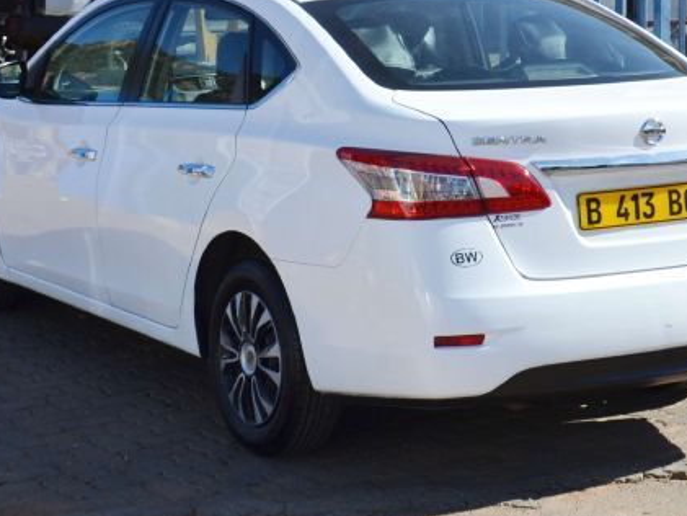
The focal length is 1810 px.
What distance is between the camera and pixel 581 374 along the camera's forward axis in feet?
18.0

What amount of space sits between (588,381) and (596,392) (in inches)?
4.2

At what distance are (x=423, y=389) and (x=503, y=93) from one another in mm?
994

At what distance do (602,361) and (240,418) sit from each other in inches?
52.3

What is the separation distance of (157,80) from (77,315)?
195 cm

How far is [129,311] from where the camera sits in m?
6.79

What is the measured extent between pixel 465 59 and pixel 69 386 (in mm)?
2220

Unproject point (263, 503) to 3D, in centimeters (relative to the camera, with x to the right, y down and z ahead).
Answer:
(-25, 76, 564)

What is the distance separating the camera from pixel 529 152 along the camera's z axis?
5.40 m

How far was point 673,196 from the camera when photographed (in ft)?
18.4

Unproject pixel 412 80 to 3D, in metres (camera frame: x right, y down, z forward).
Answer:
(0.22, -0.57, 5.79)

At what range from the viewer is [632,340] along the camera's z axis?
5.51m

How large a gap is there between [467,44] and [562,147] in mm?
805

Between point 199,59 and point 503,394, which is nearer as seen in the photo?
point 503,394

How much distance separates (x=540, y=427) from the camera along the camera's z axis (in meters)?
6.52

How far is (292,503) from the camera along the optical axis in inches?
222

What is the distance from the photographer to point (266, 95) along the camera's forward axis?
6.07 metres

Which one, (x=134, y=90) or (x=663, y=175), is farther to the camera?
(x=134, y=90)

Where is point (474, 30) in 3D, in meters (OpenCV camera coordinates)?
(0.45, -0.78, 6.18)

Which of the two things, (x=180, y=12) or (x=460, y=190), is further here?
(x=180, y=12)

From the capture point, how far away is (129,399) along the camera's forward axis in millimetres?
6971
